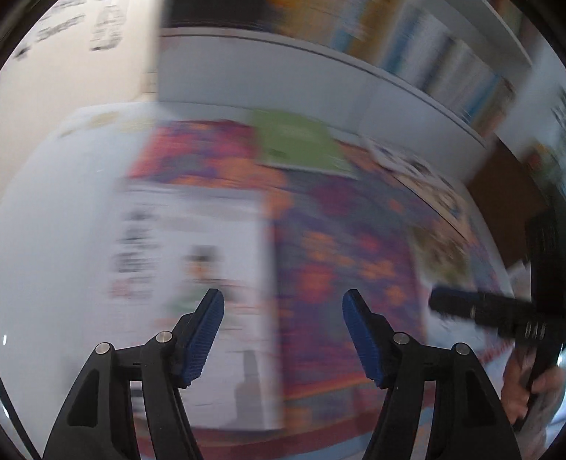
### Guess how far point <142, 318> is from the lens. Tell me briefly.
I'd say 0.156 meters.

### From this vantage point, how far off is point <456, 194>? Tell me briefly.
About 0.485 meters.

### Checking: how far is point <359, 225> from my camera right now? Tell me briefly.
Its depth is about 0.300 meters.

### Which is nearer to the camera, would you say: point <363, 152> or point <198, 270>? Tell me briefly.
Pretty sure it's point <198, 270>.

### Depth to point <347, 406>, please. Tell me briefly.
That's 0.160 meters.

